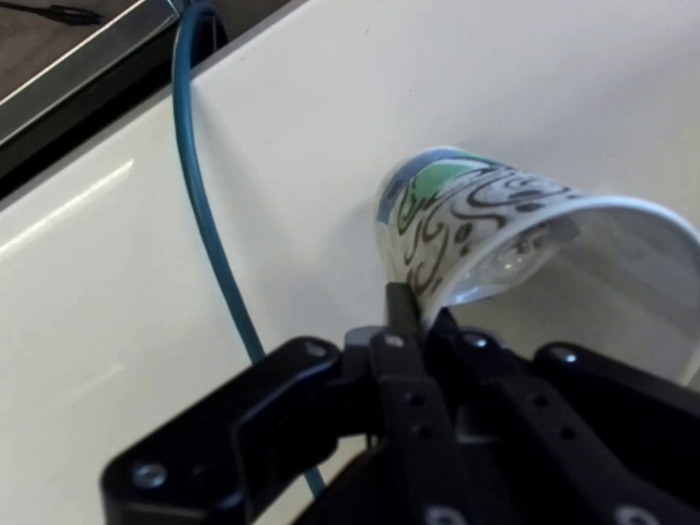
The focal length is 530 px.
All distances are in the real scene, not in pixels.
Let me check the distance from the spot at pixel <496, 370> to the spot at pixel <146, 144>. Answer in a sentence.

The segment joining the spot at pixel <496, 370> and the spot at pixel <146, 144> has a length of 23 cm.

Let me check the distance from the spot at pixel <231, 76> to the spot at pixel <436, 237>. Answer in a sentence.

The segment joining the spot at pixel <231, 76> and the spot at pixel <436, 237> has a length of 16 cm.

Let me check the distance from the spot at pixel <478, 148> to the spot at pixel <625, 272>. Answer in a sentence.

The segment joining the spot at pixel <478, 148> and the spot at pixel <625, 272> has a length of 15 cm.

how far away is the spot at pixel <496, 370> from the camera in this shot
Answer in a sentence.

The picture puts the spot at pixel <496, 370> at a depth of 12 cm.

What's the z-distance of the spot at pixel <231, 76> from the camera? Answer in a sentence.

In camera coordinates, the spot at pixel <231, 76> has a depth of 27 cm.

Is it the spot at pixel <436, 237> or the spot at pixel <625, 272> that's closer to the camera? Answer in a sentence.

Of the spot at pixel <436, 237> and the spot at pixel <625, 272>, the lower depth value goes to the spot at pixel <436, 237>.

